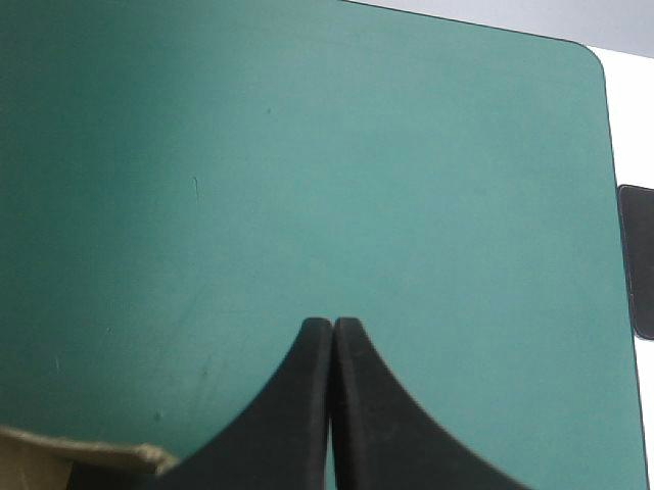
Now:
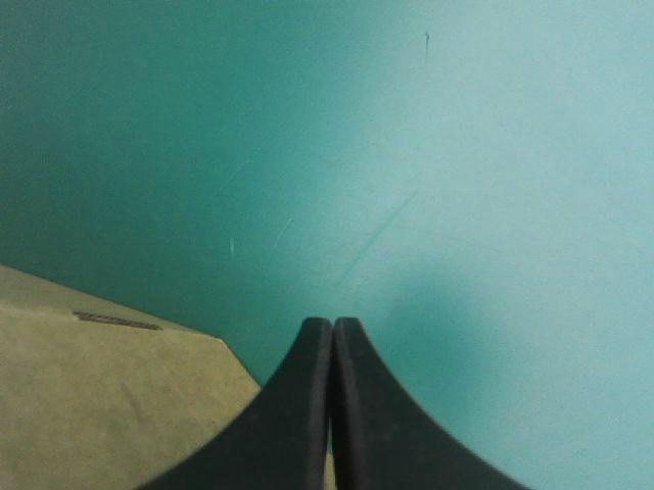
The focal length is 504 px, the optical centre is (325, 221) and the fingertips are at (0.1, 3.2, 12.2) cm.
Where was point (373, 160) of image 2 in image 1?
[169, 268]
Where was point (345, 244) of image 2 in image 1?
[157, 336]
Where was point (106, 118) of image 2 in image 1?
out of view
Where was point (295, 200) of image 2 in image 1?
[111, 312]
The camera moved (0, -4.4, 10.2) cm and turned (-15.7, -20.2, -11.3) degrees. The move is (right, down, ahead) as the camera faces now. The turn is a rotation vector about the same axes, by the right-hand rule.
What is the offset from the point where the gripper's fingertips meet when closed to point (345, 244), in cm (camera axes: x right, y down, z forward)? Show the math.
Match in image 1: (157, 336)
Lens distortion: small
Without the rotation = (157, 336) rotated by (15.7, 20.2, 11.3) degrees = (337, 178)
Parallax in y = 178 - 244 = -66 px
Pixels from centre = 178 - 221 = -43 px
Depth = (focal length * move down - pixels from centre * move ahead) / parallax = (504 * (-4.4) - (-43) * 10.2) / (-66) = (-2217.6 - (-438.6)) / (-66) = -1779 / (-66) = 27.0 cm
Right of the camera = (x - centre x) * depth / focal length = (345 - 325) * 27.0 / 504 = 1.1 cm
Down from the camera = (y - centre y) * depth / focal length = (244 - 221) * 27.0 / 504 = 1.2 cm
Offset = (right, down, depth) - fingertips = (1.1, 1.2, 27.0) - (0.1, 3.2, 12.2) = (1.0, -2.0, 14.8) cm
Is that point where the fingertips would close? no
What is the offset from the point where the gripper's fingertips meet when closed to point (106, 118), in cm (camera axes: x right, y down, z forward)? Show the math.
Match in image 1: out of view, so can't triangulate
Depth by eye ≈ 30.6 cm
Right of the camera = (x - centre x) * depth / focal length = (106 - 325) * 30.6 / 504 = -13.3 cm
Down from the camera = (y - centre y) * depth / focal length = (118 - 221) * 30.6 / 504 = -6.3 cm
Offset = (right, down, depth) - fingertips = (-13.3, -6.3, 30.6) - (0.1, 3.2, 12.2) = (-13.4, -9.5, 18.4) cm
Is that point where the fingertips would close? no
